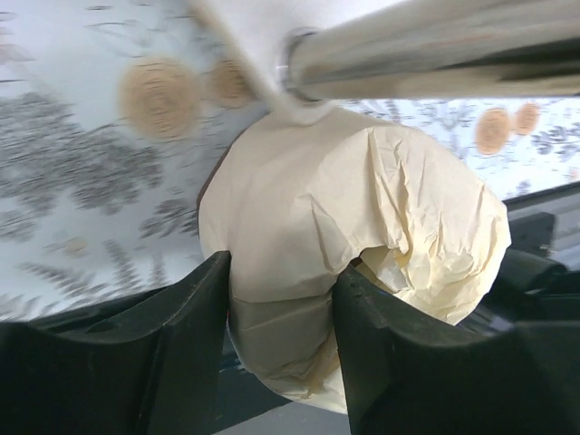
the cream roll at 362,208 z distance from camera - 114 millimetres.
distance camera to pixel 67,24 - 163 millimetres.
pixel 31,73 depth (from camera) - 163 millimetres.
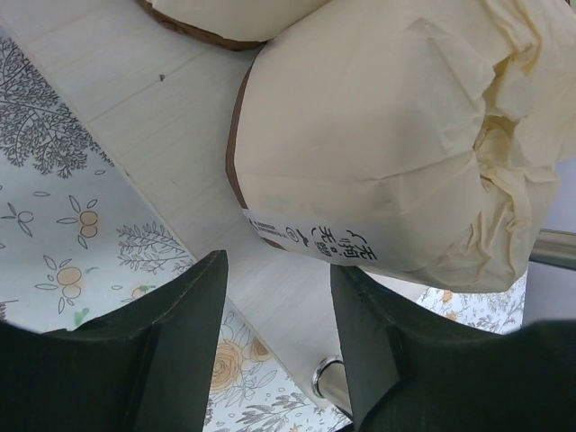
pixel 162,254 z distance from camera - 238 millimetres.
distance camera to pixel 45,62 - 140 millimetres.
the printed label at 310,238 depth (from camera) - 133 millimetres.
